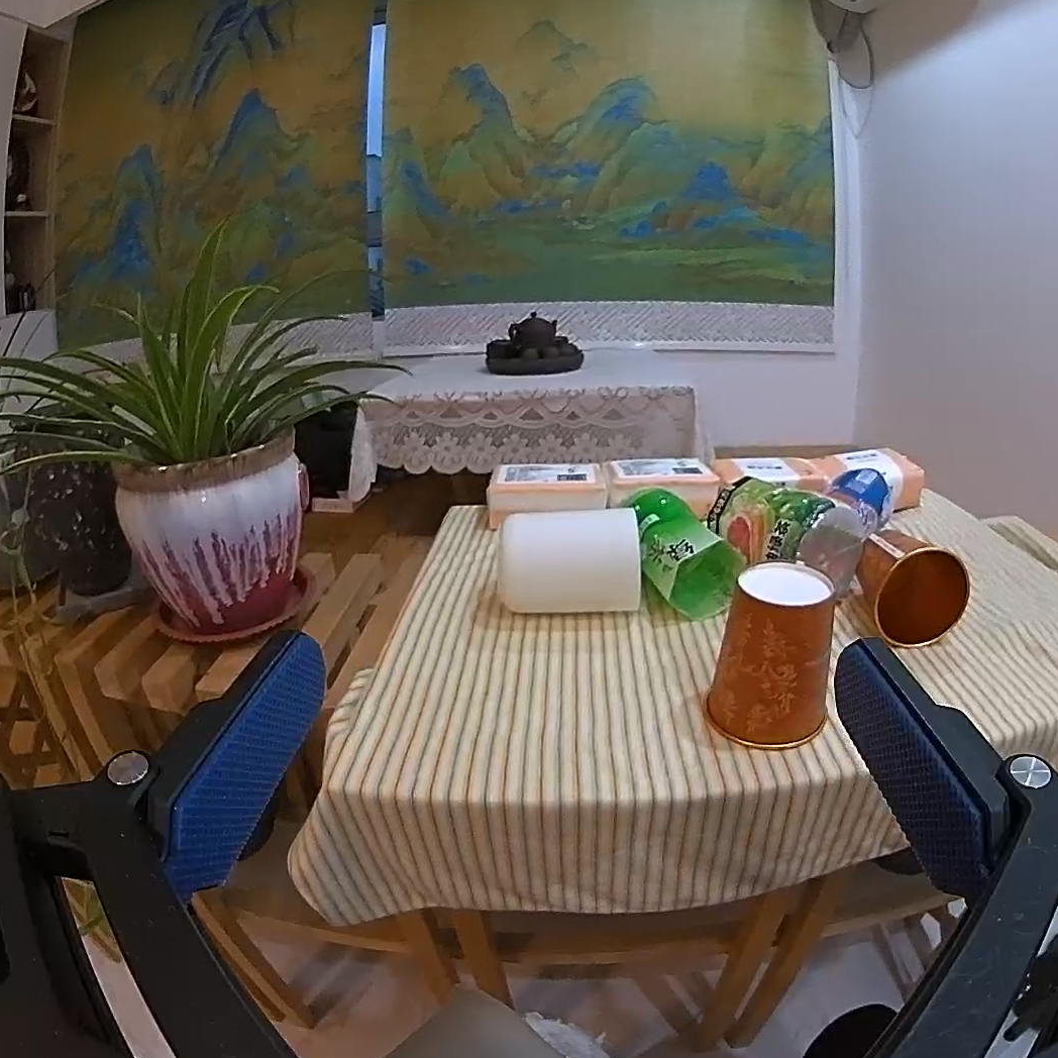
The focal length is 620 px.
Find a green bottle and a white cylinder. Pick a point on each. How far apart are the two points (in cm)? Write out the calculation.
Green bottle: pixel (686, 563), depth ≈ 42.1 cm
White cylinder: pixel (557, 558), depth ≈ 42.2 cm
Gap across the image ≈ 8.9 cm
Depth gap = 42.2 - 42.1 = 0.1 cm
Total distance = √(gap across the image² + depth gap²) = √(8.9² + 0.1²) = 8.9 cm
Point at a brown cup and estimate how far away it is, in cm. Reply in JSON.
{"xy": [765, 700], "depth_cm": 29.9}
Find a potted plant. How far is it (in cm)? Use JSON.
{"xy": [193, 422], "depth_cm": 39.1}
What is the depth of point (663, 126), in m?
1.796
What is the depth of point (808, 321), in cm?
197.7
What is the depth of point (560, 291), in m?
1.942
